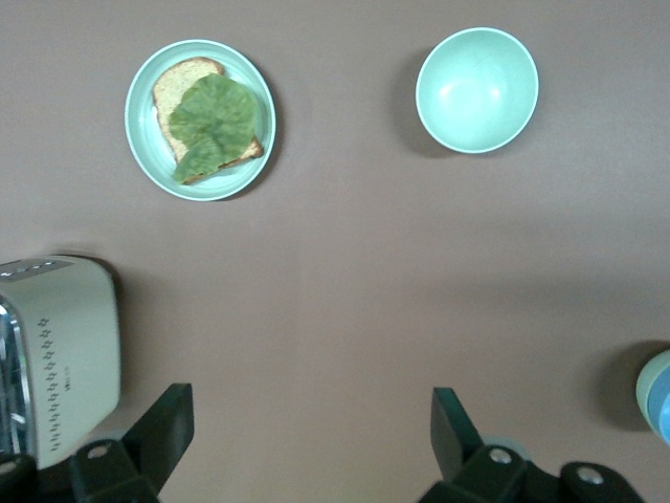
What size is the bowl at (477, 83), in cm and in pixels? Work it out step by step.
Physical size ≈ 13.6 cm
Opposite edges: (434, 47), (519, 132)
Size in the image = √((519 - 434)² + (132 - 47)²) = 120 px
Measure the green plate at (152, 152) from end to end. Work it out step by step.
Physical size ≈ 19.9 cm
Opposite edges: (200, 40), (200, 200)
Size in the image = 200 - 40 = 160 px
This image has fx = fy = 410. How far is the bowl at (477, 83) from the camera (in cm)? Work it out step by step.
Distance = focal length × physical size / size in the image = 410 × 13.6 / 120 = 46.5 cm
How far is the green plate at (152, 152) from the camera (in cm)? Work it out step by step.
Distance = focal length × physical size / size in the image = 410 × 19.9 / 160 = 51.0 cm
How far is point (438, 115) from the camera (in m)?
0.499
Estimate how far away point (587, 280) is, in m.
0.534
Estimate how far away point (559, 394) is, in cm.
56.6
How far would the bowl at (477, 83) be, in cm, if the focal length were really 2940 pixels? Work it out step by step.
Distance = focal length × physical size / size in the image = 2940 × 13.6 / 120 = 333.2 cm
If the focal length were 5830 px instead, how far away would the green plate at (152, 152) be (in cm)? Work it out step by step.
Distance = focal length × physical size / size in the image = 5830 × 19.9 / 160 = 725.1 cm
